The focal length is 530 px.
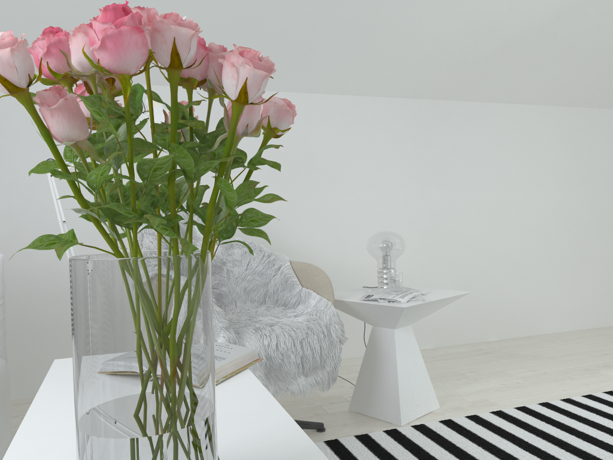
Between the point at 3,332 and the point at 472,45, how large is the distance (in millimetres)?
2820

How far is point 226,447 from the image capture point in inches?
31.9

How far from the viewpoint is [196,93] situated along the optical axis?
9.75 feet

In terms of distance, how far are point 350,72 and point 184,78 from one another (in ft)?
8.46

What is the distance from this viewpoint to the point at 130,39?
0.50m

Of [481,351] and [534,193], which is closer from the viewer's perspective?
[481,351]

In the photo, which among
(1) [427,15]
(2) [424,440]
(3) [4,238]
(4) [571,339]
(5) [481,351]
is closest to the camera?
(2) [424,440]

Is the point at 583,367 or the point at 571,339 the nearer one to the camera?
the point at 583,367

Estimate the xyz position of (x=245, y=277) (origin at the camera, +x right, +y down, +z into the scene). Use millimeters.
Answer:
(-279, 217, 2415)

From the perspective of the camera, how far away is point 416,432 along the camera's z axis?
2.12m

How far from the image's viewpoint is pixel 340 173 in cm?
326

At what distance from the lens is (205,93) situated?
2.99 meters

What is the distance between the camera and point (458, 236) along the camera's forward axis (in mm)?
3541

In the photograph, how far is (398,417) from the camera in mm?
2191

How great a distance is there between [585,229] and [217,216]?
3919 millimetres

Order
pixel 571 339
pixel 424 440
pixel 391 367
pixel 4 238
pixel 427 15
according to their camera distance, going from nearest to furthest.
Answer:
pixel 424 440, pixel 391 367, pixel 4 238, pixel 427 15, pixel 571 339

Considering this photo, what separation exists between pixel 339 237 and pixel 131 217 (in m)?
2.74

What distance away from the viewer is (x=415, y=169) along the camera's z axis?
11.2ft

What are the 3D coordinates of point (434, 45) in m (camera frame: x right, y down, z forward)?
(0.74, -1.06, 3.06)

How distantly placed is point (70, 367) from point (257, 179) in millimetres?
1914

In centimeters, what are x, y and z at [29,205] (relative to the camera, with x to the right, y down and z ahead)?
(-141, -12, 270)

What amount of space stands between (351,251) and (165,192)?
265 cm

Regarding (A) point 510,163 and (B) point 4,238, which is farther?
(A) point 510,163
